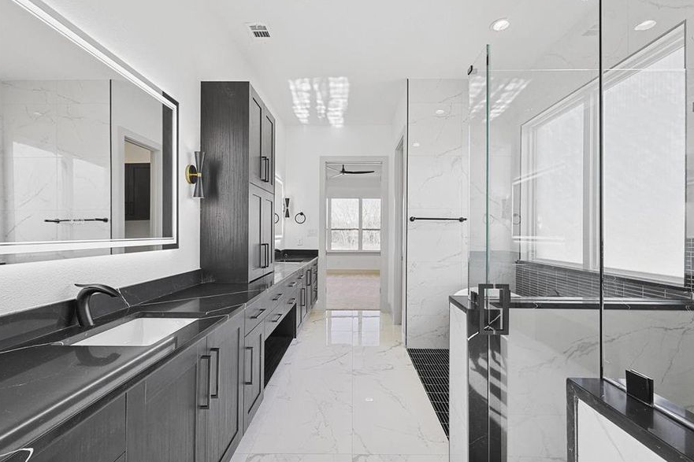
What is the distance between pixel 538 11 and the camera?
202cm

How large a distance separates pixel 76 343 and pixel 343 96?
3746 mm

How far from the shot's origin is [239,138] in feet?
8.19

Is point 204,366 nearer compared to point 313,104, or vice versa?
point 204,366

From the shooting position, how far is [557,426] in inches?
42.0

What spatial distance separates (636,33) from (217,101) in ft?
8.00

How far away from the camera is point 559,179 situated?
100 centimetres

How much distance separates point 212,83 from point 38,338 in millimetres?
1974

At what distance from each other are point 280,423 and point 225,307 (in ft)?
3.29

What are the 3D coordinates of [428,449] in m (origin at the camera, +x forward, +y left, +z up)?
(1.96, -0.47, -1.25)

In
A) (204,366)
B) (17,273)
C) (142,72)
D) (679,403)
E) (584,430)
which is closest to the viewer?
(679,403)

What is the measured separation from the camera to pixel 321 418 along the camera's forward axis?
228 cm

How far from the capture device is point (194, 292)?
2.12 metres

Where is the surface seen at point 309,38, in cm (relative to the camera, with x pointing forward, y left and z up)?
(292, 32, 164)

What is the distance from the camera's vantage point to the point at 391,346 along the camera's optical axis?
3725 millimetres

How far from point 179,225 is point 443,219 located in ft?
8.62

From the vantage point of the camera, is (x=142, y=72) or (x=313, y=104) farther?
(x=313, y=104)

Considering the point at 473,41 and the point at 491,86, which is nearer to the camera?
the point at 491,86

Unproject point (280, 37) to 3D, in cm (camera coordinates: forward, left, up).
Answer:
(291, 56, 164)

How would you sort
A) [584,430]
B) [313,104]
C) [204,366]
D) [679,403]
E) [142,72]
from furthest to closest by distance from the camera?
[313,104] > [142,72] > [204,366] > [584,430] > [679,403]

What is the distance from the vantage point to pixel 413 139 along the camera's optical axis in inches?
148

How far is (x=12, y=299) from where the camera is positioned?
3.57 ft

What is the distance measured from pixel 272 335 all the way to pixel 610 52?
3.75 meters
